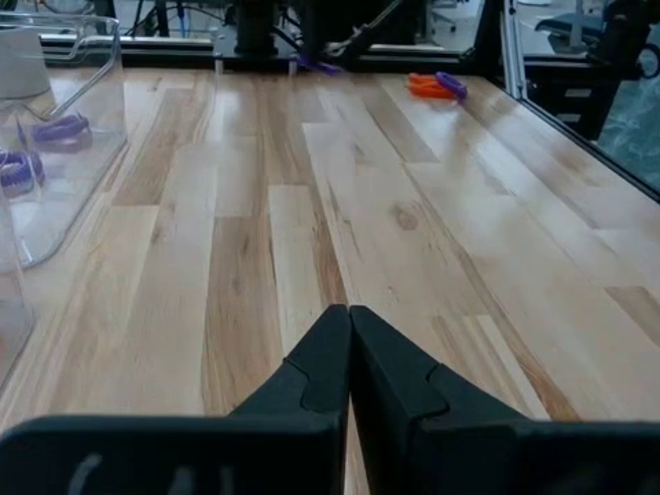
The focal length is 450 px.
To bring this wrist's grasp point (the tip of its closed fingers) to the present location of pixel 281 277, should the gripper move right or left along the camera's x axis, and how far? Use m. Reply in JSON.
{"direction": "left", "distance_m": 0.039}

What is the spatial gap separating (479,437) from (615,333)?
0.28 meters

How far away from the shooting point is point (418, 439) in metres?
0.06

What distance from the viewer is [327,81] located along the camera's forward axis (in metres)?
0.64

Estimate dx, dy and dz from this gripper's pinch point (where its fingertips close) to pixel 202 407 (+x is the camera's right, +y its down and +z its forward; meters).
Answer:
(-0.069, 0.059, 0.105)

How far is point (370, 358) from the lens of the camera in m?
0.08

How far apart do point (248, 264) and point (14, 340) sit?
0.14m

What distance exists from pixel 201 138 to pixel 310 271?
239 millimetres

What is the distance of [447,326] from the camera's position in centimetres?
27.2

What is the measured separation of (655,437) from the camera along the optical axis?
3.6cm

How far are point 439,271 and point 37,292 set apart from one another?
26.2cm

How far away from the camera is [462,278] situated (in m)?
0.31

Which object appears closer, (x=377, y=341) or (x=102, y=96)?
(x=377, y=341)

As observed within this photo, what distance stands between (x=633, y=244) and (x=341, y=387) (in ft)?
1.24

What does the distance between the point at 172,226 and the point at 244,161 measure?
0.12 metres

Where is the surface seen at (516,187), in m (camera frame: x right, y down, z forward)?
(0.174, -0.056, 0.423)

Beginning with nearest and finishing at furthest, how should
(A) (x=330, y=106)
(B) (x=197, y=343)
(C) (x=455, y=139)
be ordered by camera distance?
(B) (x=197, y=343) < (C) (x=455, y=139) < (A) (x=330, y=106)

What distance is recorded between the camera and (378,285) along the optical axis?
0.978 feet

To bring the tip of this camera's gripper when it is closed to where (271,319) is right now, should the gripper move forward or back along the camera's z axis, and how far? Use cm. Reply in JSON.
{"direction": "forward", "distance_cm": 15.6}

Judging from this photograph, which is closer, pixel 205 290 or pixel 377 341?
pixel 377 341

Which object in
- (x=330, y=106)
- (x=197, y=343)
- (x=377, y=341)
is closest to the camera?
(x=377, y=341)

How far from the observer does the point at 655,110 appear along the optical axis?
1.94 meters

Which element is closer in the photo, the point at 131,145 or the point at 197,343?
the point at 197,343

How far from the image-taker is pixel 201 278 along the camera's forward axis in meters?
0.29

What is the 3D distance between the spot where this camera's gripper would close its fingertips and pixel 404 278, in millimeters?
201

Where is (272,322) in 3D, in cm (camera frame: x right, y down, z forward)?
(-3.4, 4.5, 26.3)

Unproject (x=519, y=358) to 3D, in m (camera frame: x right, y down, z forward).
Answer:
(0.108, 0.063, 0.256)
